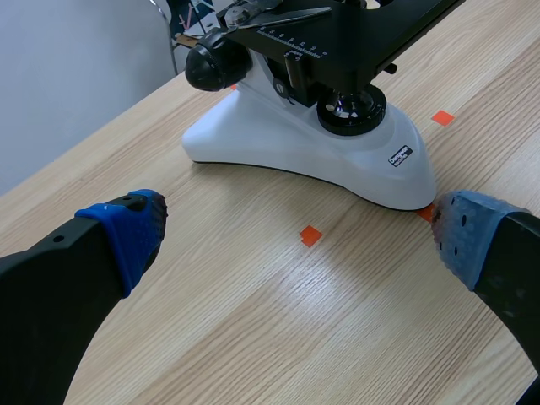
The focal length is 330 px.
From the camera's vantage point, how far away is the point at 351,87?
0.674 ft

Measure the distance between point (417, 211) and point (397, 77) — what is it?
211 millimetres

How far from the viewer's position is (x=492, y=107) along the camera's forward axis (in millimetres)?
381

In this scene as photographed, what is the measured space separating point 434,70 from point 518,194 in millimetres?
205

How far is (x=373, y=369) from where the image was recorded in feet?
0.876

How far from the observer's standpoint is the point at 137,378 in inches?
11.99

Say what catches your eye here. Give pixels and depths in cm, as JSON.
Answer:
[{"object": "microscope", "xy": [287, 143], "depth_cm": 34.5}]

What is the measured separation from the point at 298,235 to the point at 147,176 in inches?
9.04

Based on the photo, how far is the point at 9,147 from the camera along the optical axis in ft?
3.740

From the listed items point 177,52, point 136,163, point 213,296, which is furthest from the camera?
point 177,52

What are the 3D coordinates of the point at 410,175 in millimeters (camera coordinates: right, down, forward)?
(125, -30, 301)

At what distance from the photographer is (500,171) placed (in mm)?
335

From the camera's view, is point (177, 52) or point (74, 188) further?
point (177, 52)

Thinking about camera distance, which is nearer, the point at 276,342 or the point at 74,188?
the point at 276,342

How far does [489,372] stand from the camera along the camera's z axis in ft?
0.817

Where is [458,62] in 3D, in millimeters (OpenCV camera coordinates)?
(244, -193, 432)

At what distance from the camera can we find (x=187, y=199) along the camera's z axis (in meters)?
0.408

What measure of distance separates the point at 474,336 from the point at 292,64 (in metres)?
0.251
